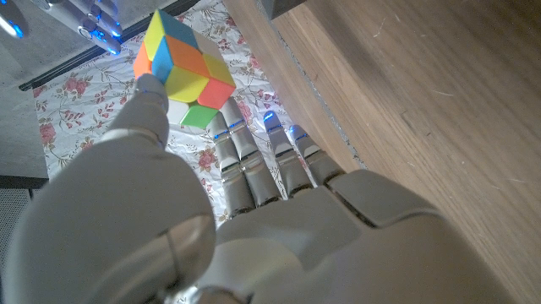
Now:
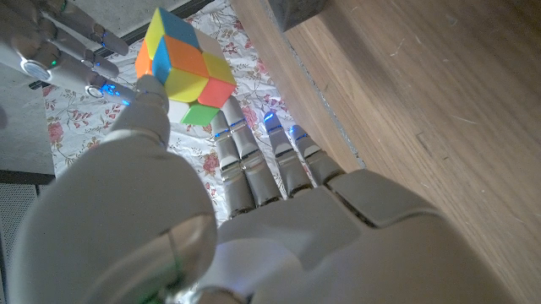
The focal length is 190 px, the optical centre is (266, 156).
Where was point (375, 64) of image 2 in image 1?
[360, 47]
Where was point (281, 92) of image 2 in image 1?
[274, 87]
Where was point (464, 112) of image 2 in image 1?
[442, 86]
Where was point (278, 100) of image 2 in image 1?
[272, 95]
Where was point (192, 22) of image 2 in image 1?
[184, 19]
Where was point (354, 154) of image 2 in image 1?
[345, 141]
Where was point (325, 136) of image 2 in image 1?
[318, 126]
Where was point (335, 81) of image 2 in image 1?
[324, 69]
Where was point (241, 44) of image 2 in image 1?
[233, 40]
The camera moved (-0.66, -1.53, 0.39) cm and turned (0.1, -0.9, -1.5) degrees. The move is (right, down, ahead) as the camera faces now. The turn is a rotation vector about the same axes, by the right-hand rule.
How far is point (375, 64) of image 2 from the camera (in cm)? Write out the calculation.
Same point in image 1: (360, 47)
Lens distortion: small, but non-square pixels can throw off triangulation
Estimated depth ~ 18.8 cm
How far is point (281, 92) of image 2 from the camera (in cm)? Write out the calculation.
Same point in image 1: (274, 87)
Lens distortion: small
Without the rotation = (274, 87) rotated by (-0.1, 0.9, 1.5) degrees = (279, 88)
Shift in y = 88 - 92 = -4 px, too small to triangulate
Estimated depth ~ 59.6 cm
